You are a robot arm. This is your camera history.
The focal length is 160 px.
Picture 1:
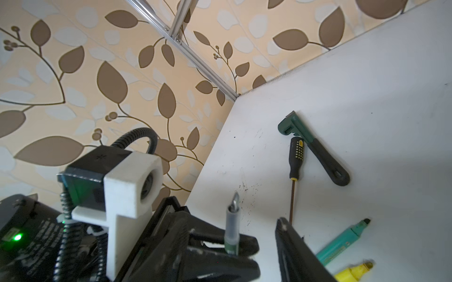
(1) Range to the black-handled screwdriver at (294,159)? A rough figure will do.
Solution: about 33 cm
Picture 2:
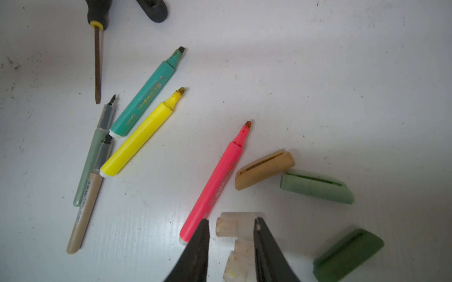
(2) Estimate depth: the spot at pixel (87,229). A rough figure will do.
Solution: about 17 cm
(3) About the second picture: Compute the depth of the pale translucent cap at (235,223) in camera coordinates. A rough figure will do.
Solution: about 14 cm
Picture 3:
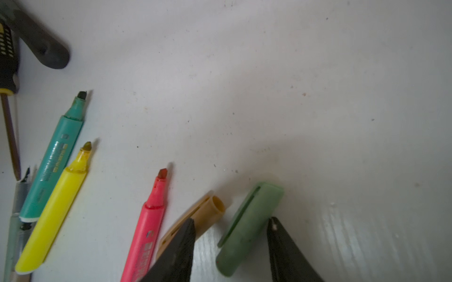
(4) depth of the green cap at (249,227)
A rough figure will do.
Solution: about 9 cm
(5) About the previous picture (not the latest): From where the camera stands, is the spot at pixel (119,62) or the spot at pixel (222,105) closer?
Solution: the spot at pixel (222,105)
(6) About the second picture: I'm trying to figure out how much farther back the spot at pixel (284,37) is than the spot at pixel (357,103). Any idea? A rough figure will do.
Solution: about 2 cm
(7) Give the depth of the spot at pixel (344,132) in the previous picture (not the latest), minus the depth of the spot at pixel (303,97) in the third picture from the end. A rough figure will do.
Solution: -31 cm
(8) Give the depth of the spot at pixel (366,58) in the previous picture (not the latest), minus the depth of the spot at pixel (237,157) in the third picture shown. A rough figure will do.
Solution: 5 cm
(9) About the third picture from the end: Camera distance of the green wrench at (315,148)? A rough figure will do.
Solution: about 32 cm
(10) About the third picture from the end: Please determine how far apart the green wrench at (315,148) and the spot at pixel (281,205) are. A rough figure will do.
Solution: about 13 cm
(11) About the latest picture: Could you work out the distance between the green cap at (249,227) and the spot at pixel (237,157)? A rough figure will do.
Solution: about 4 cm
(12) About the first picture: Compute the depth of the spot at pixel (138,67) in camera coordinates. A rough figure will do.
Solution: about 67 cm
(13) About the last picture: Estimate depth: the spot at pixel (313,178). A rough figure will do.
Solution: about 9 cm
